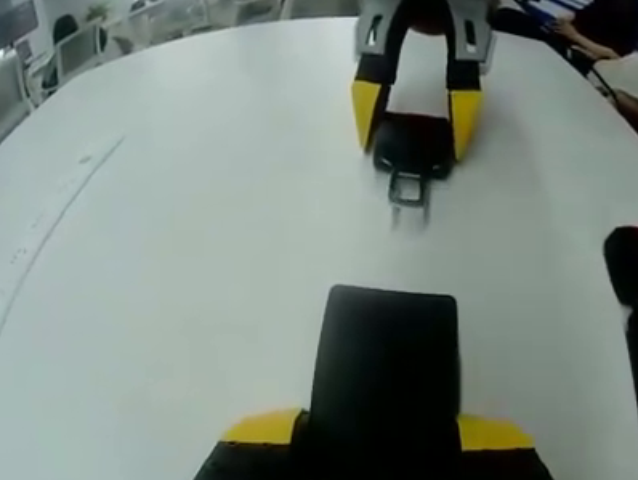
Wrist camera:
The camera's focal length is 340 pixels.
Question: Depth of the surface at (x=121, y=40) from the viewer?
[A] 47.2 inches
[B] 97.7 inches
Answer: B

Question: Is the surface at (x=254, y=307) nearer the camera than the surface at (x=589, y=45), or is it the reverse?
[A] the surface at (x=589, y=45)
[B] the surface at (x=254, y=307)
Answer: B

Question: what depth is the surface at (x=549, y=199) at
[A] 4.6 inches
[B] 7.3 inches
Answer: B

Question: From where the camera stands, is the surface at (x=196, y=48) or the surface at (x=137, y=153) closer?
[A] the surface at (x=196, y=48)
[B] the surface at (x=137, y=153)
Answer: B

Question: What's the camera depth reading for the surface at (x=440, y=236)?
[A] 6.9 inches
[B] 2.1 inches
[C] 3.8 inches
Answer: A

